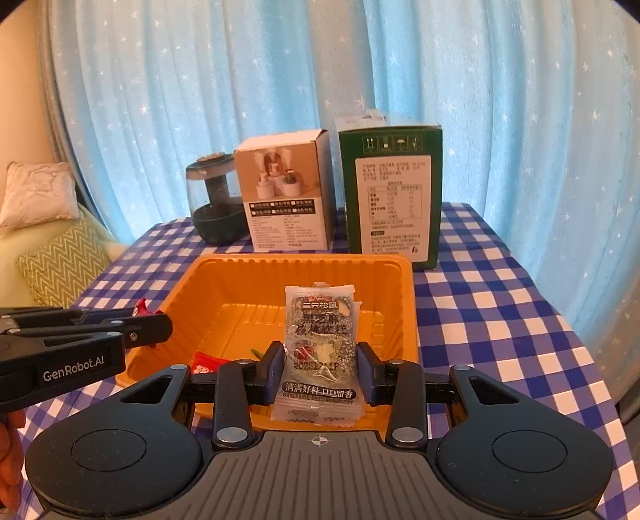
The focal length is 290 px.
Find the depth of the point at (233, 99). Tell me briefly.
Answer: The camera is 26.0 inches from the point at (233, 99).
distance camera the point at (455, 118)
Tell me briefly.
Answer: It's roughly 20.1 inches from the lens.
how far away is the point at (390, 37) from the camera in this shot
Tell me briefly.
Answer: Somewhere near 19.5 inches.
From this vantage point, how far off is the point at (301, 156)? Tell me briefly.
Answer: 16.3 inches from the camera.
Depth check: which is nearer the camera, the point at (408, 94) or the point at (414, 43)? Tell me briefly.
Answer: Going with the point at (414, 43).
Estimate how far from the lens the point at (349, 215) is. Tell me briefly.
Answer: Looks like 14.7 inches.
